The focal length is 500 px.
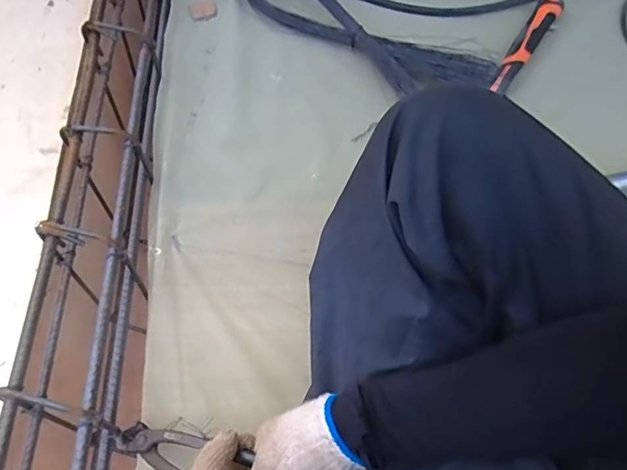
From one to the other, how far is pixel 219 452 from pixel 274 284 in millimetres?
228

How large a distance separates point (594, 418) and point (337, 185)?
1.351 ft

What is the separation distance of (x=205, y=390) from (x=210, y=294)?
0.384ft

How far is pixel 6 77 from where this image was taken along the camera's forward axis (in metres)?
0.788

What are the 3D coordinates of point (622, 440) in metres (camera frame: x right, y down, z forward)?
(0.219, 0.146, 0.352)

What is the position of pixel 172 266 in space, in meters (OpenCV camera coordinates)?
(-0.180, 0.041, 0.640)

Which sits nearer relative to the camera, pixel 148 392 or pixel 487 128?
pixel 487 128

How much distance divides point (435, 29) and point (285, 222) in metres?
0.374

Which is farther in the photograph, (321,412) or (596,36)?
(596,36)

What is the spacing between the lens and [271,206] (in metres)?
0.669

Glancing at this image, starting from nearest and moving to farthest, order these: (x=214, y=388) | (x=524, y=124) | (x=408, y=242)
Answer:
(x=408, y=242) < (x=524, y=124) < (x=214, y=388)

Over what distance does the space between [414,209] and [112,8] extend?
71.4 cm

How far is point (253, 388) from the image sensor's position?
0.569 meters

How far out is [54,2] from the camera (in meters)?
0.862

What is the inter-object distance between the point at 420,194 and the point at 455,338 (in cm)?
11.9

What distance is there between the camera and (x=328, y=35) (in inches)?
30.32

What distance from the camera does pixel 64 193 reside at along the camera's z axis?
0.610 metres

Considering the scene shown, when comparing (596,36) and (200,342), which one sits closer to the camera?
(200,342)

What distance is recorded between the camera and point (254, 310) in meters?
0.612

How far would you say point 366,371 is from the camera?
0.434m

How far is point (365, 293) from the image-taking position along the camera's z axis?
0.429 meters

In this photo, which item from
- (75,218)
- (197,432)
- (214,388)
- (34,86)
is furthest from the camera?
(34,86)

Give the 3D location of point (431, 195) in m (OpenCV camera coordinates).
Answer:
(0.088, -0.029, 0.378)
